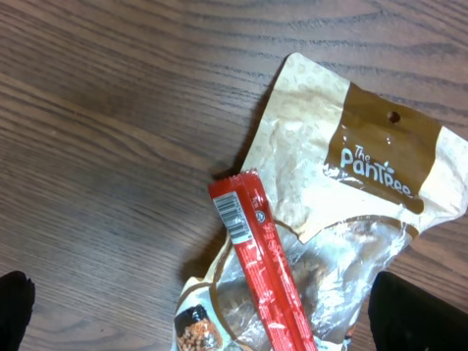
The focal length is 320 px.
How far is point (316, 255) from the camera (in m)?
0.208
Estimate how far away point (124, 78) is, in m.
0.199
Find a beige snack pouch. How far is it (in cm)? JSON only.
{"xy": [369, 171], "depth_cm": 19.2}
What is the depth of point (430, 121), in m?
0.203
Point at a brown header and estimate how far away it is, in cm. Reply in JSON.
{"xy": [383, 143], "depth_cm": 19.3}
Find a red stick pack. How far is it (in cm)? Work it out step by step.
Location: (238, 196)
Opposite edges: (245, 275), (286, 259)
Apparent span = √((286 − 245)² + (275 − 259)²) = 44 px
Real span ≈ 2.8 cm
Depth = focal length × real span / apparent span = 320 × 2.8 / 44 = 20.4 cm
